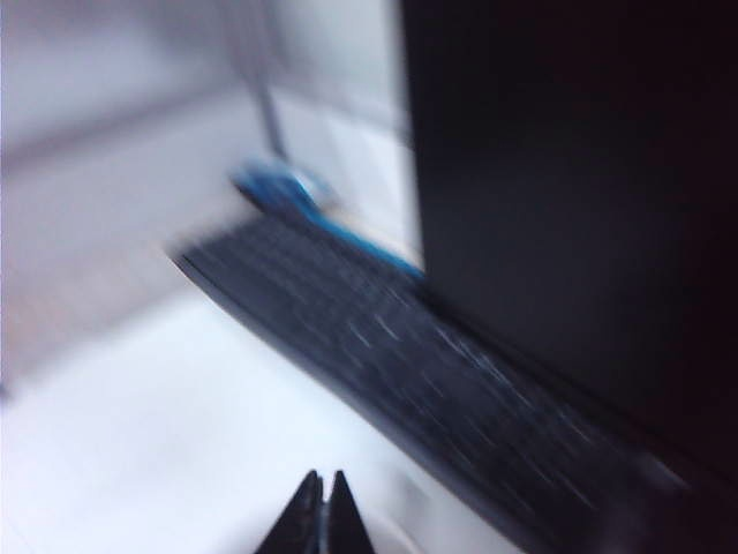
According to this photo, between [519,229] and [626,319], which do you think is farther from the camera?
[519,229]

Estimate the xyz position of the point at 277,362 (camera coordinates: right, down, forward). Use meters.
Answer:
(-0.078, 0.070, 0.417)

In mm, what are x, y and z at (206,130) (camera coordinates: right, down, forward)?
(-224, -191, 698)

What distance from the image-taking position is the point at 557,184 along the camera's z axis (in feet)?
0.66

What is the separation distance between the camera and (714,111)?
14.5 centimetres

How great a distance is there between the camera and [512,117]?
0.20 meters

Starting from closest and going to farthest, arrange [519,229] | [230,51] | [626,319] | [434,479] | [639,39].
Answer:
[639,39], [626,319], [519,229], [434,479], [230,51]

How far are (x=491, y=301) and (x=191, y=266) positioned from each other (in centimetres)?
33.5

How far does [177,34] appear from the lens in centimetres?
62.8

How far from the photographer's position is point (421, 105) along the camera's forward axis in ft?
0.80

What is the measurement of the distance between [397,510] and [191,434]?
157 mm

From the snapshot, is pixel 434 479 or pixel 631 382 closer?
pixel 631 382

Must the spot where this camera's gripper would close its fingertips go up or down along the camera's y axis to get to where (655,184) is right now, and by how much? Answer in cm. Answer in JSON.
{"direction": "up", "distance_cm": 6.6}

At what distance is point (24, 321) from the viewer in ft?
1.91

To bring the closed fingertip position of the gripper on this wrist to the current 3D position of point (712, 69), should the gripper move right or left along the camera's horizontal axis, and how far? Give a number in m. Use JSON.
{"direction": "right", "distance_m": 0.099}

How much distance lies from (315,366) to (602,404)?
20.4 centimetres

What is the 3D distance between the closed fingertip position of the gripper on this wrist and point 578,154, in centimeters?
14.5

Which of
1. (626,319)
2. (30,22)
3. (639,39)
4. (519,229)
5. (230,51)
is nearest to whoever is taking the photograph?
(639,39)

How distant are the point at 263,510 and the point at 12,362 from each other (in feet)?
1.21

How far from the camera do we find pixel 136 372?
426 millimetres

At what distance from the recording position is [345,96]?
601 mm

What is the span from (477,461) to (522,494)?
0.098 ft

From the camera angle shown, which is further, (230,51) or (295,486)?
(230,51)

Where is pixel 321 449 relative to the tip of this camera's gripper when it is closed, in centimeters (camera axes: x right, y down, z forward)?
(-2.7, 7.8, 25.3)

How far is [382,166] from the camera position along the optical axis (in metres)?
0.59

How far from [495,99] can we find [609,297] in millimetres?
89

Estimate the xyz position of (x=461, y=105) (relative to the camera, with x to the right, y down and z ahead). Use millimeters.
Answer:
(36, -72, 222)
